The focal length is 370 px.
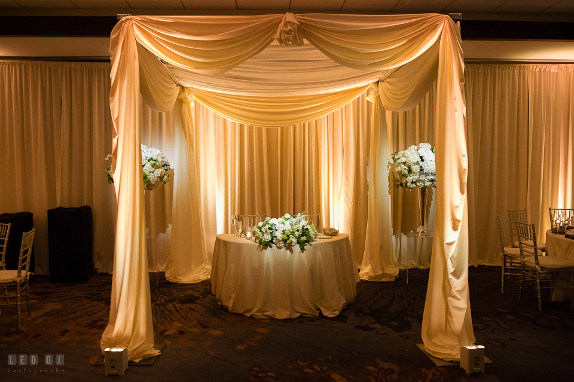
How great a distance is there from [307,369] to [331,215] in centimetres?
376

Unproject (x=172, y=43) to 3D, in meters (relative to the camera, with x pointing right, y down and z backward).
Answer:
(-0.98, -1.26, -3.15)

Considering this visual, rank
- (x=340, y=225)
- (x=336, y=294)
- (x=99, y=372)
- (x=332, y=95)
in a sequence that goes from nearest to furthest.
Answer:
(x=99, y=372), (x=336, y=294), (x=332, y=95), (x=340, y=225)

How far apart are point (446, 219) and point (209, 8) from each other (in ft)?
14.2

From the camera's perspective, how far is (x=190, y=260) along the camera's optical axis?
18.9 ft

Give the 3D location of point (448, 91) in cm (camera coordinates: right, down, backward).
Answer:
(137, -85, -315)

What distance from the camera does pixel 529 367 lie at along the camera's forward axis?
302 centimetres

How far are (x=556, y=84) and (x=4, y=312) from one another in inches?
362

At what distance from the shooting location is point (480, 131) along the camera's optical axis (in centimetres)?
665

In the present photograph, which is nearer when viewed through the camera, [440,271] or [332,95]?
[440,271]

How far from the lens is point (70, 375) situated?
2.93m

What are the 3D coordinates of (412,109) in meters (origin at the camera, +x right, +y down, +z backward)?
(2.25, -1.46, -6.61)

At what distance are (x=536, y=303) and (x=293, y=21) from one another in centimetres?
440

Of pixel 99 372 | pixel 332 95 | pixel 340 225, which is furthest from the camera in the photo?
pixel 340 225

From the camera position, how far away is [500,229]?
520 cm

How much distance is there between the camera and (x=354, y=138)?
255 inches

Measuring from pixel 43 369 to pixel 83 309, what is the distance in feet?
4.82

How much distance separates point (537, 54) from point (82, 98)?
25.4ft

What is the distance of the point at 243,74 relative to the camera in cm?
445

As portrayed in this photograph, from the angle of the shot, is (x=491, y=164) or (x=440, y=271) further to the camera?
(x=491, y=164)

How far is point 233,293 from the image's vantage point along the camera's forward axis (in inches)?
167

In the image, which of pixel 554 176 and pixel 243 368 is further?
pixel 554 176

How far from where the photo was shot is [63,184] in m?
6.25
